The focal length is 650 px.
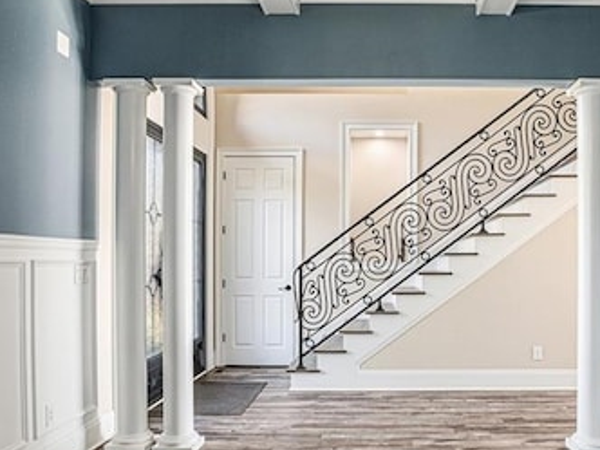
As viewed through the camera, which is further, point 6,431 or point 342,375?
point 342,375

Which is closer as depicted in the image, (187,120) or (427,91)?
(187,120)

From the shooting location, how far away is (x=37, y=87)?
3.78 m

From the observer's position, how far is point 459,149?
21.7 feet

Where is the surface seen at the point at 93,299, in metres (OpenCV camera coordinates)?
(-1.28, 0.47, 4.35)

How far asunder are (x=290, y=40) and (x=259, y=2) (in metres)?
0.28

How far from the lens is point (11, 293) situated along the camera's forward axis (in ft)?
11.4

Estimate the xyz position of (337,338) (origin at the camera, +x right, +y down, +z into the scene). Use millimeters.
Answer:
(382, 1136, 6492)

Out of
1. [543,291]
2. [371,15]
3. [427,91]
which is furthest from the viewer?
[427,91]

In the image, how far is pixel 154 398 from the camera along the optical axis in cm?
552

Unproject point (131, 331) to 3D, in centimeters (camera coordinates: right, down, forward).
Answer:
(-103, 67, 425)

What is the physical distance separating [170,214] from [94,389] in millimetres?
1238

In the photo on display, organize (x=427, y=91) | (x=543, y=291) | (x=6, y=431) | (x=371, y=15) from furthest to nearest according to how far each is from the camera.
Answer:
(x=427, y=91), (x=543, y=291), (x=371, y=15), (x=6, y=431)

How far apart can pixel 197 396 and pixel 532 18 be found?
4075 millimetres

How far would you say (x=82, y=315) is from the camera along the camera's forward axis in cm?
423

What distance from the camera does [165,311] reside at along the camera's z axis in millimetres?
4265

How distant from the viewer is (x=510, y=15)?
13.1 ft

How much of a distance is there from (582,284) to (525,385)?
82.7 inches

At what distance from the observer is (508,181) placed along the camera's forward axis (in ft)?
21.7

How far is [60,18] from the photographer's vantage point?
4022 millimetres

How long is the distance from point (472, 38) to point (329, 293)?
3.44 m

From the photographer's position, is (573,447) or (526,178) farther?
(526,178)

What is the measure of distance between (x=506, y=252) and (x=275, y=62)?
114 inches
